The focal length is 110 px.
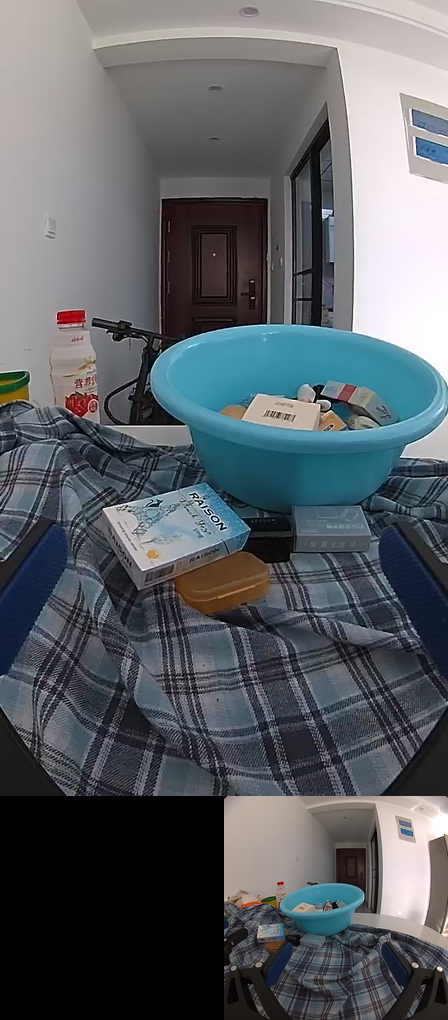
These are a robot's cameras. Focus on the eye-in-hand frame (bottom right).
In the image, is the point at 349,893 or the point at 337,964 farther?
the point at 349,893

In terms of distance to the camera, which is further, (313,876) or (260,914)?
(313,876)

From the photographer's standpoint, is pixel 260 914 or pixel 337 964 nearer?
pixel 337 964

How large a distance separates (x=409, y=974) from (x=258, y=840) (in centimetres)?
119.4

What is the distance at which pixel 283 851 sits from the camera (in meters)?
1.05

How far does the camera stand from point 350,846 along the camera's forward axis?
3747 millimetres

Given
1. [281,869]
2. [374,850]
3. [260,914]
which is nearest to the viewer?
[260,914]

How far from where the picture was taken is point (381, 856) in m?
1.37

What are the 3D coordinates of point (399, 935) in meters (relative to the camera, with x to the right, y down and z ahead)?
(0.181, 0.077, 0.257)

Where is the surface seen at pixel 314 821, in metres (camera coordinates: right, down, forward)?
(-0.464, -1.851, 1.672)

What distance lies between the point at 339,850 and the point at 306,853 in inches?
107.46

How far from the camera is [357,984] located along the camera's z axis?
0.16 metres

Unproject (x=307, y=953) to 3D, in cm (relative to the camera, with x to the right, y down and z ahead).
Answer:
(-7.7, 12.1, 25.6)

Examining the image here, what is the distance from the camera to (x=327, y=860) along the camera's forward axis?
2990 millimetres

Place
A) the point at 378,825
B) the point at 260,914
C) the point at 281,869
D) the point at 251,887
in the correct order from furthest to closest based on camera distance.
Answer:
the point at 378,825 → the point at 281,869 → the point at 251,887 → the point at 260,914

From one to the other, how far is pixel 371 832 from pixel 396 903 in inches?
86.43

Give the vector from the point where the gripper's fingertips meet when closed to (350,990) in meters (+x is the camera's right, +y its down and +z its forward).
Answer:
(0.023, 0.098, 0.011)

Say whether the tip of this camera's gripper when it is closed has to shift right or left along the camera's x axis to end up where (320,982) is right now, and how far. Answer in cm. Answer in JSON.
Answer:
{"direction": "left", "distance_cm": 3.2}

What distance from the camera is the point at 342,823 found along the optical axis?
211.8cm

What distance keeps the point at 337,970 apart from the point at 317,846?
2474 millimetres

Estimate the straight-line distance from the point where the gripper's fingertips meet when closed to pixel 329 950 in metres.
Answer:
0.16

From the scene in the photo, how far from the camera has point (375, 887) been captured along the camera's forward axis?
2502 mm

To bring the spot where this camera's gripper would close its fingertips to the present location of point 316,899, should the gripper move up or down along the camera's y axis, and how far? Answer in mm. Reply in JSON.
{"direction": "up", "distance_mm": 82}

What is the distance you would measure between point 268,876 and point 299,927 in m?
0.89

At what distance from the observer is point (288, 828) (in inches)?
40.11

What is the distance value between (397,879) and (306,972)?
167.0 cm

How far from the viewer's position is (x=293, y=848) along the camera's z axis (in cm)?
126.4
